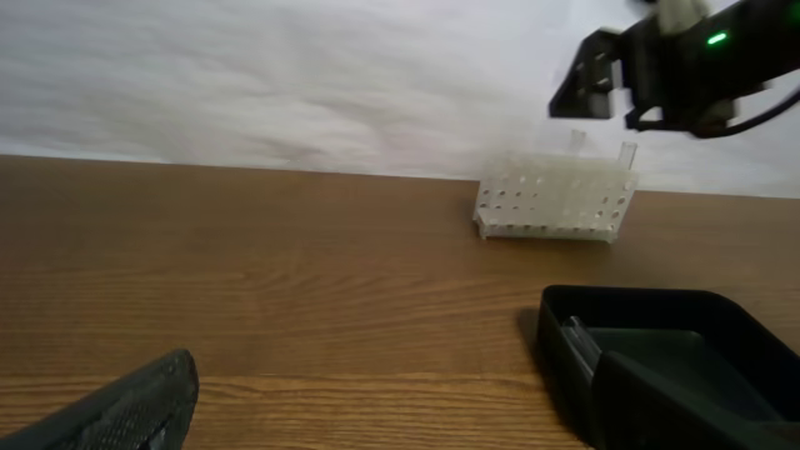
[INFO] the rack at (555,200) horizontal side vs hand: right
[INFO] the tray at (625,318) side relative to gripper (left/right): right
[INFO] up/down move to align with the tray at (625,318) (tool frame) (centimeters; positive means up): -16.7
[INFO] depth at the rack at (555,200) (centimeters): 48.6
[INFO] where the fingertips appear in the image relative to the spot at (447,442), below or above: above
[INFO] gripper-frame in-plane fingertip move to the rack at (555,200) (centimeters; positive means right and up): [18.5, -11.3]
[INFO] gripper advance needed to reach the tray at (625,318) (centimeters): 23.1
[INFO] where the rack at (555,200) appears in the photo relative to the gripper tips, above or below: above
